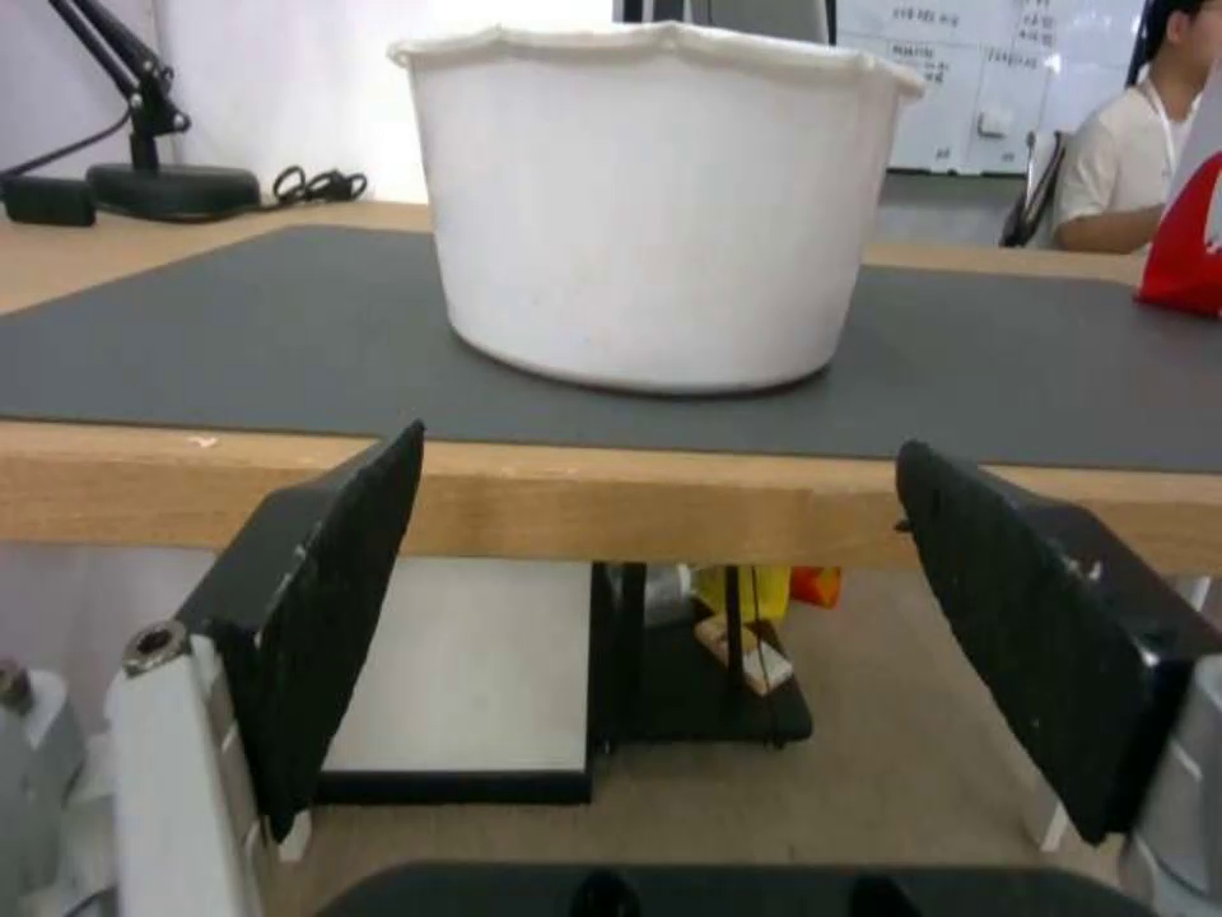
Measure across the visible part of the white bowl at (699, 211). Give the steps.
True size ~ 18.1 cm
Endpoints: (427, 179), (868, 231)
Size in the image = sqrt((868 - 427)**2 + (231 - 179)**2) = 444 px
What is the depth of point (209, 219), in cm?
58.5
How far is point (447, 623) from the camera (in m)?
1.00
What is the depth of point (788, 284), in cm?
24.0
